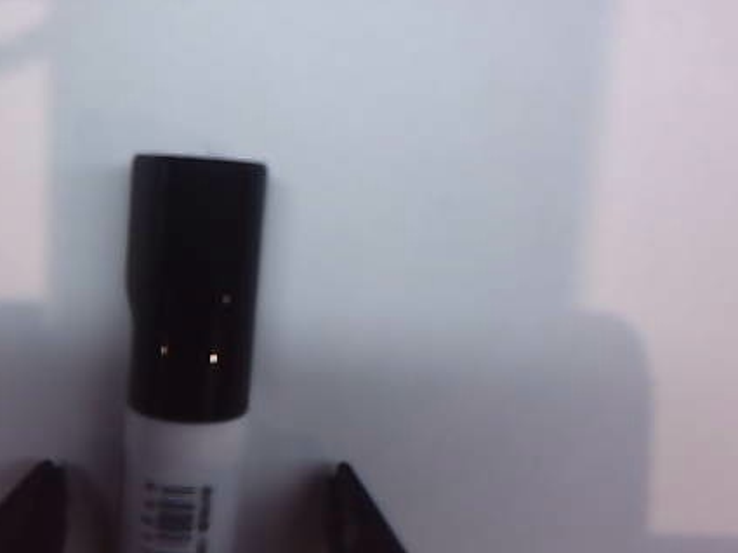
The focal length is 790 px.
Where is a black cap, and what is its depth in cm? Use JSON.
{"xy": [193, 244], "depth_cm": 8.8}
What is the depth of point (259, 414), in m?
0.103
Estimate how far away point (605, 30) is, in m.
0.100
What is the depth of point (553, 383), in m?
0.102
